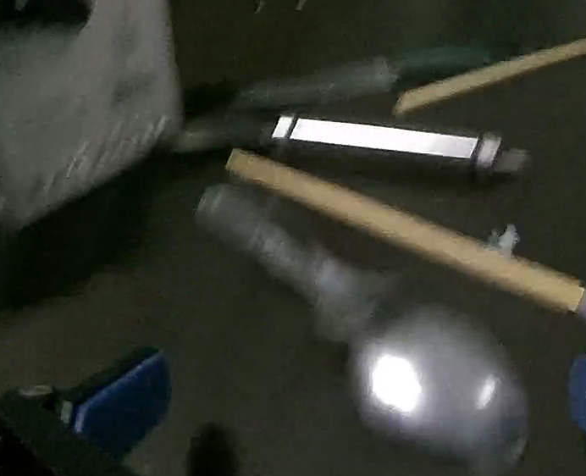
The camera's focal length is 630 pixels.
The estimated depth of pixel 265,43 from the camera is 455 mm.
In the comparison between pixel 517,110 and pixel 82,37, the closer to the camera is pixel 82,37.
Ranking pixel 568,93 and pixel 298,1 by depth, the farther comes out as pixel 298,1.
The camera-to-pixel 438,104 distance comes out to 342 mm.
